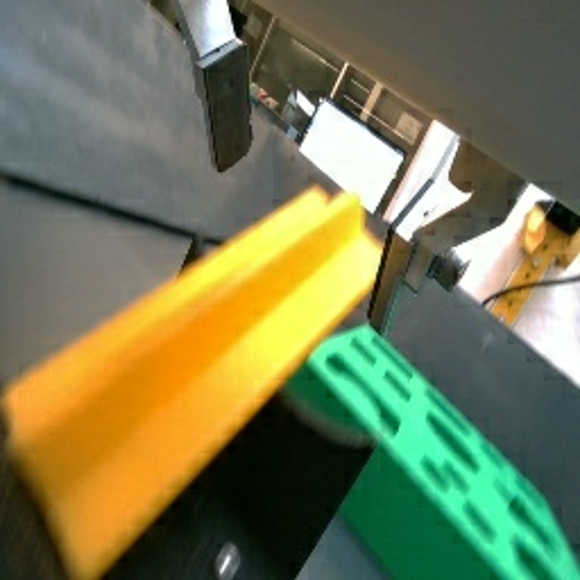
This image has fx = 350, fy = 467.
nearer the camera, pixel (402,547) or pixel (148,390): Pixel (148,390)
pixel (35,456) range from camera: 9 cm
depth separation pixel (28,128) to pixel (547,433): 19 cm
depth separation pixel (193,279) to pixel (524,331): 43 cm
